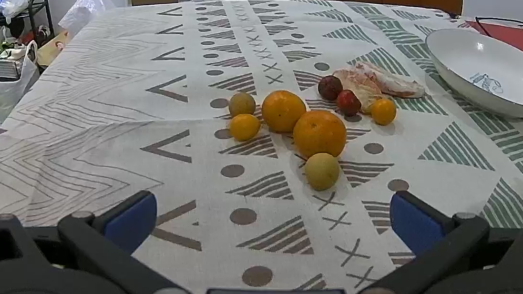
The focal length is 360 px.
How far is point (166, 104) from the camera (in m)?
0.34
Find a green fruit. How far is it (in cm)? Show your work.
Position in the image: (322, 168)
Opposite edges: (317, 153), (327, 188)
Size in pixels = sqrt((327 - 317)**2 + (188 - 153)**2) = 36 px
Actual size ~ 2.8 cm
Distance = focal length * actual size / size in pixels = 360 * 2.8 / 36 = 28.0 cm
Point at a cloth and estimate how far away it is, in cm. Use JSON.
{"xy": [129, 110], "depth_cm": 32.9}
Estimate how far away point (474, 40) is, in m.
0.48
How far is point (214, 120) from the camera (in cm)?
33.3
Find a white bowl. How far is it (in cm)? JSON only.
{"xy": [489, 72], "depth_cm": 44.7}
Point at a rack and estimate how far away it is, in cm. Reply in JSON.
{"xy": [39, 1], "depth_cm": 154.4}
